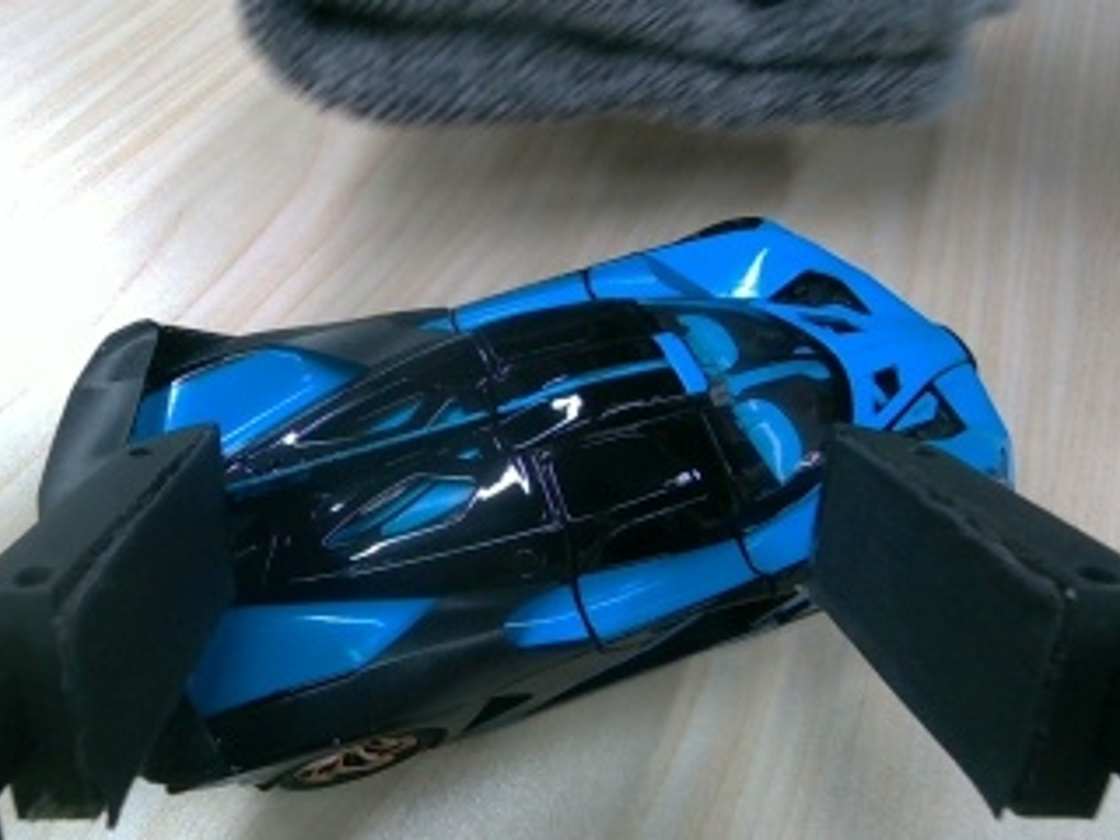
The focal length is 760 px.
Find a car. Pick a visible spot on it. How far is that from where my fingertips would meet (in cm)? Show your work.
Where the fingertips would meet: at (513, 470), depth ≈ 11.4 cm
Car: at (523, 463), depth ≈ 10.2 cm
Ahead = object depth − fingertip depth = 10.2 − 11.4 = -1.2 cm
Right of the fingertips ≈ 0.0 cm
Down from the fingertips ≈ -0.2 cm
Straight-line distance = √(ahead² + right² + down²) = √((-1.2)² + 0.0² + (-0.2)²) = 1.2 cm
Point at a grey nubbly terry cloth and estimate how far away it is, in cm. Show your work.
Pixel: (708, 61)
Edge pixels: (274, 63), (960, 63)
Span in the image = 960 − 274 = 686 px
Actual span ≈ 13.6 cm
Distance = focal length × actual span / span in the image = 760 × 13.6 / 686 = 15.1 cm
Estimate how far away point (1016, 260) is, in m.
0.17
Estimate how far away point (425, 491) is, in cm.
10.2
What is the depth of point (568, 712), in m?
0.12
